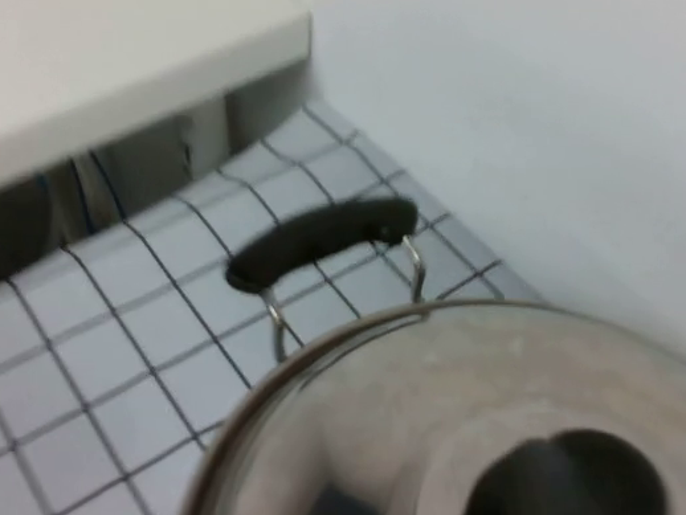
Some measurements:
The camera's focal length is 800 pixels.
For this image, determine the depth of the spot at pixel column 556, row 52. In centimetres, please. I'd say 40.5 cm.
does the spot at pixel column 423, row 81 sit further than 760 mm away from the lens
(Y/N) N
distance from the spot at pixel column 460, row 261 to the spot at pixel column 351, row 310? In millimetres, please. Close to 81 mm.
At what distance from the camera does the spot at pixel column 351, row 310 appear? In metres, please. Depth: 0.491 m.
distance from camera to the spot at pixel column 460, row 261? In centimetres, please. 51.7 cm or so.
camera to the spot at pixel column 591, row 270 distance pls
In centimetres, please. Roughly 46.1 cm.
